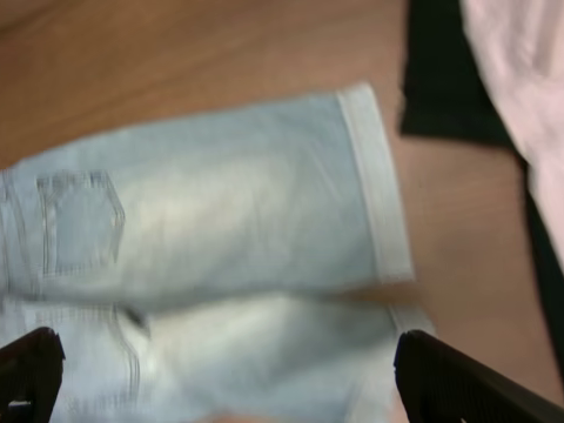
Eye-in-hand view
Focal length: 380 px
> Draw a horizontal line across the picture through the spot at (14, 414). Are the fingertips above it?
yes
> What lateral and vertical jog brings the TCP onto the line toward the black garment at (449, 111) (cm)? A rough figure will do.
right by 22 centimetres and up by 0 centimetres
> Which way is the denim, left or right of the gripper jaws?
left
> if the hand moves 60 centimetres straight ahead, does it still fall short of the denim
no
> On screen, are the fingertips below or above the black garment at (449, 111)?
below
